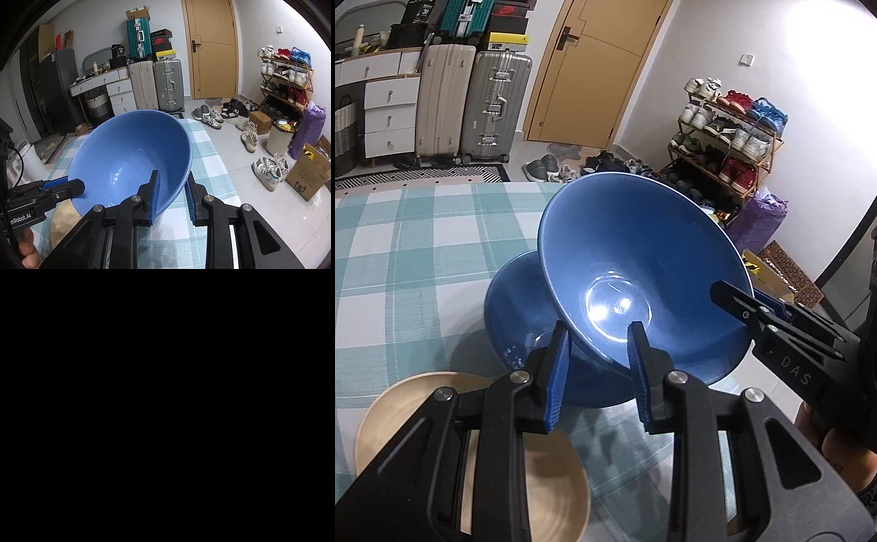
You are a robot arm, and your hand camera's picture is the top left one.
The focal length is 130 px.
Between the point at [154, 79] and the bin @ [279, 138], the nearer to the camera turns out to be the bin @ [279, 138].
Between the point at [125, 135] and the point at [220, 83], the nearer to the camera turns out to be the point at [125, 135].
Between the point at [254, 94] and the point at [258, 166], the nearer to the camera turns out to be the point at [258, 166].
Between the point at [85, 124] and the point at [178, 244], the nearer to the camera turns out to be the point at [178, 244].
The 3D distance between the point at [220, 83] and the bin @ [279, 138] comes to 2.06 metres.
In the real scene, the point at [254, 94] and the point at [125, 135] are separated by 2.72 metres, point to point.
